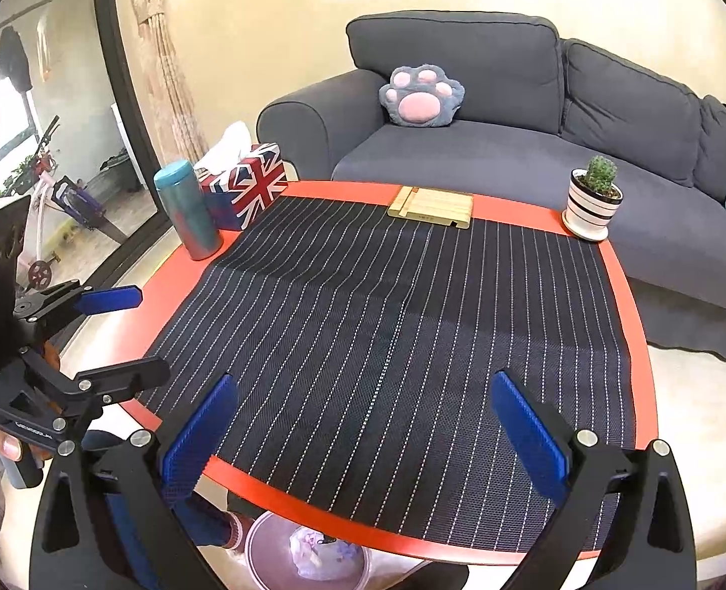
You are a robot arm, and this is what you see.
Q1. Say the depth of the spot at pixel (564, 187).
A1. 577 mm

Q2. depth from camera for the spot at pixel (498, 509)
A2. 189 mm

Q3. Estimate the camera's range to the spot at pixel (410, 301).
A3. 347 mm

